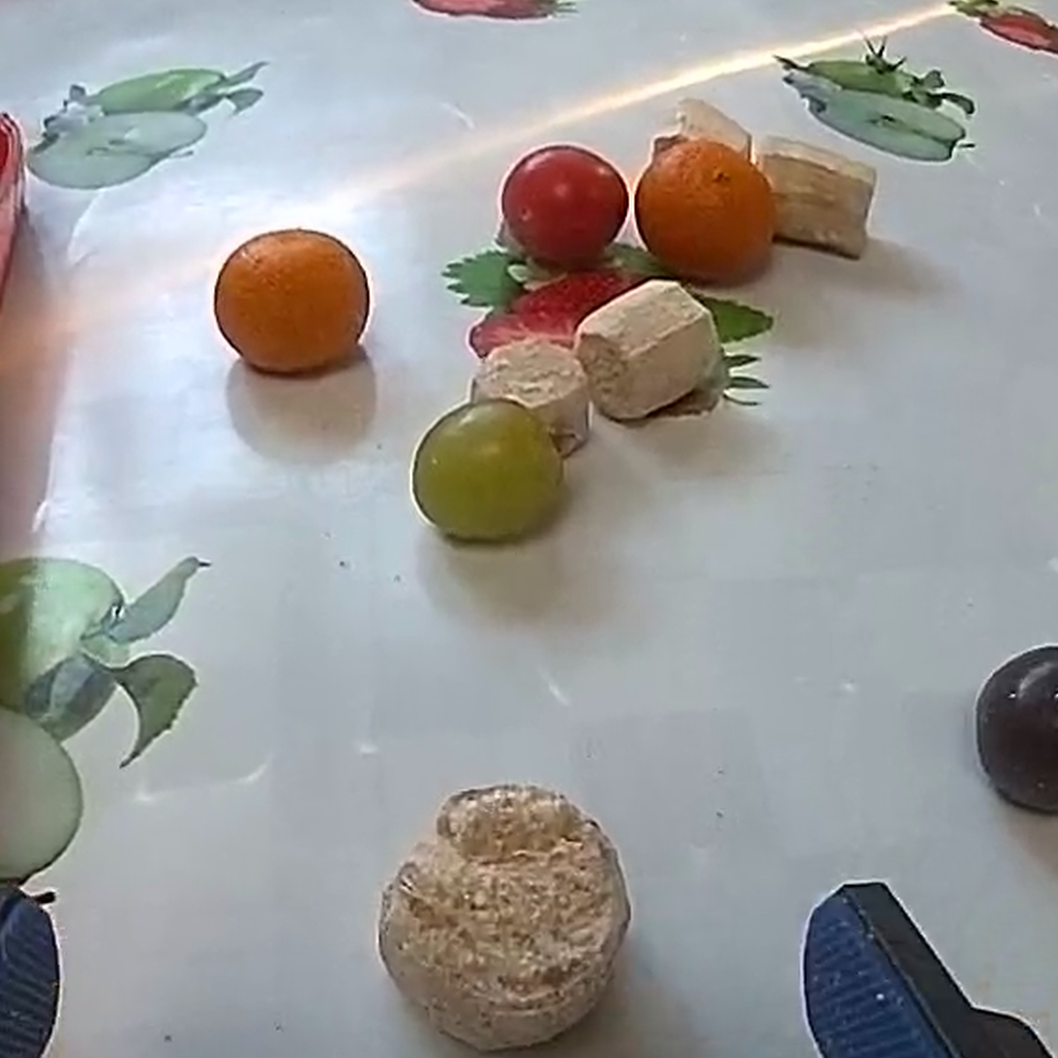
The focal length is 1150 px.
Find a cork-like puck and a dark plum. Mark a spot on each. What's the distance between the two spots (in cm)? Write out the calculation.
Cork-like puck: pixel (506, 917), depth ~ 14.2 cm
Dark plum: pixel (1049, 730), depth ~ 16.6 cm
Difference across the image ~ 9.3 cm
Depth difference = 16.6 - 14.2 = 2.4 cm
Distance = sqrt(difference across the image**2 + depth difference**2) = sqrt(9.3**2 + 2.4**2) = 9.6 cm
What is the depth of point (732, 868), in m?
0.173
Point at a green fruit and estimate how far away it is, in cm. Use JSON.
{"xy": [489, 467], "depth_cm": 21.0}
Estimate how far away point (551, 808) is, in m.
0.153
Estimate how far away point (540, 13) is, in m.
0.429
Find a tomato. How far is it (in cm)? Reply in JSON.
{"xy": [566, 204], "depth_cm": 27.7}
